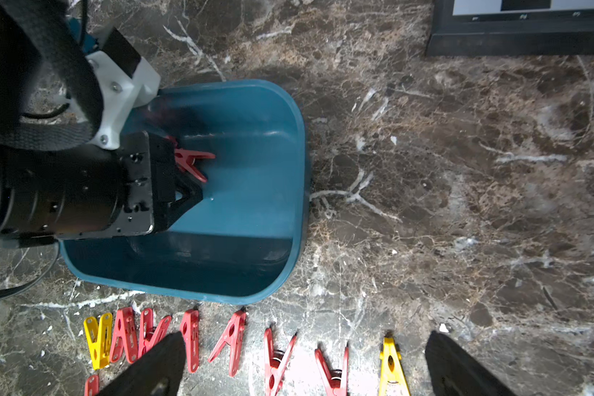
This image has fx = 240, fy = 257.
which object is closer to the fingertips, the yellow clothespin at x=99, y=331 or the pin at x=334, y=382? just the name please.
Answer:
The pin.
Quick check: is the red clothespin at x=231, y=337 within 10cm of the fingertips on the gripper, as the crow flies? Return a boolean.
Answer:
False
